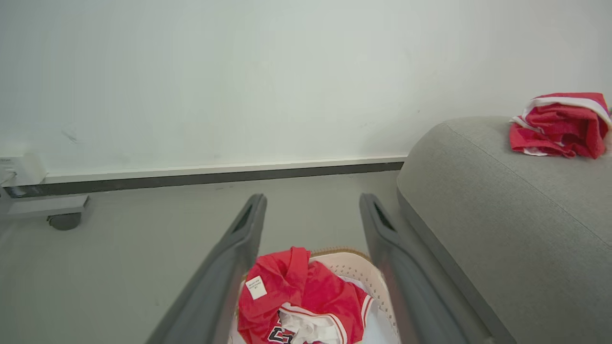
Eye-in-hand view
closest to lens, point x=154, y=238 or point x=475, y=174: point x=475, y=174
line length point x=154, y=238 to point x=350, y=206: 56.7 centimeters
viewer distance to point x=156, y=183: 70.7 centimeters
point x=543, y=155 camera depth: 42.9 centimeters
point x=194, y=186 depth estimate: 74.3 centimeters
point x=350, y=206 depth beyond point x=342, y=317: 36.9 centimeters
